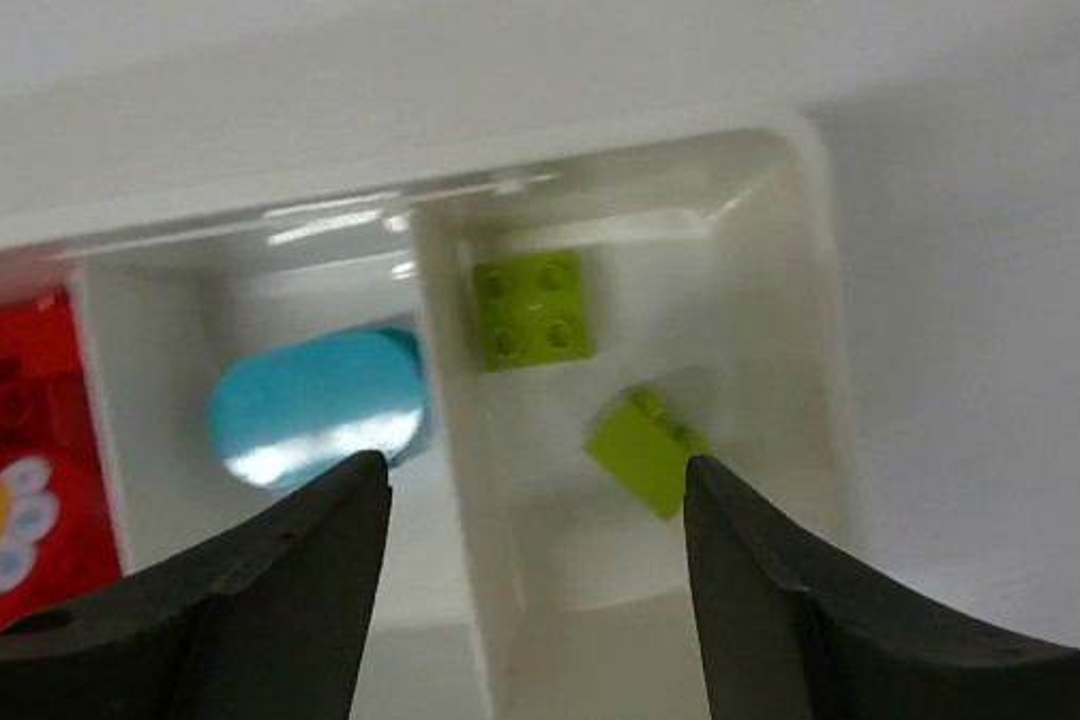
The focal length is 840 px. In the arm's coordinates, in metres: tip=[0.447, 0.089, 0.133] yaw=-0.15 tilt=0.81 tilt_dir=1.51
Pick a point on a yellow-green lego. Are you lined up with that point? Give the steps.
Yellow-green lego: pixel (639, 442)
Going straight down, the gripper lands at: (583, 405)
Gap right in the image ≈ 0.018 m
Gap up in the image ≈ -0.006 m
Image right, in the arm's axes = (cos(yaw), sin(yaw)) = (cos(-0.15), sin(-0.15)) = (0.989, -0.149)
Image up, in the arm's axes = (-sin(yaw), cos(yaw)) = (0.149, 0.989)
Move = gap right · image right + gap up · image up = 0.018 · (0.989, -0.149) + (-0.006) · (0.149, 0.989) = (0.017, -0.009) m
New position = tip + move = (0.447, 0.089) + (0.017, -0.009) = (0.464, 0.080) m
Length of the move = √(0.017² + (-0.009)²) = 0.019 m
Lined up (within 0.02 m)? 0.019 < 0.02, so yes
